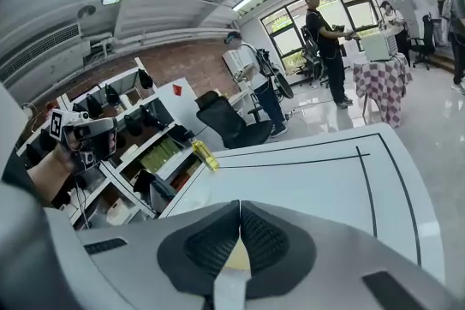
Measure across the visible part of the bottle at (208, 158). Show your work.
Physical size ≈ 16.6 cm
Opposite edges: (193, 141), (217, 168)
Size in pixels = √((217 - 193)² + (168 - 141)²) = 36 px
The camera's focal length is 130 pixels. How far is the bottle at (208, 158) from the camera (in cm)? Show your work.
Distance = focal length · physical size / size in pixels = 130 · 16.6 / 36 = 59.9 cm
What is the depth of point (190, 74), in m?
2.829
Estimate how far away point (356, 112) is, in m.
1.609
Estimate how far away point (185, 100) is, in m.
1.946
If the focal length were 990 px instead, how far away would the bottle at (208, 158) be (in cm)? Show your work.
Distance = focal length · physical size / size in pixels = 990 · 16.6 / 36 = 456.5 cm
